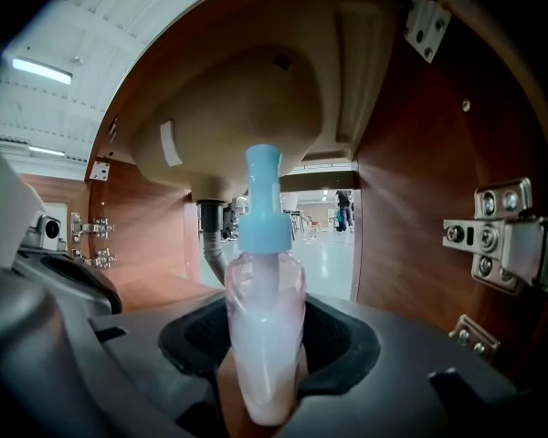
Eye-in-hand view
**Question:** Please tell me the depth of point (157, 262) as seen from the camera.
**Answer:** 12.9 in

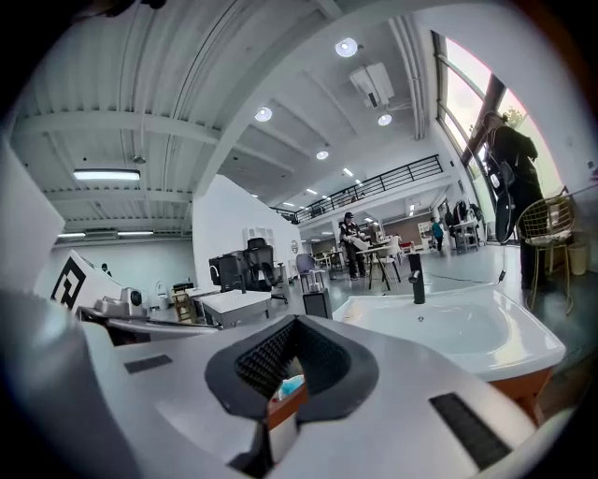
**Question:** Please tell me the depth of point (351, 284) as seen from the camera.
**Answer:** 104.8 in

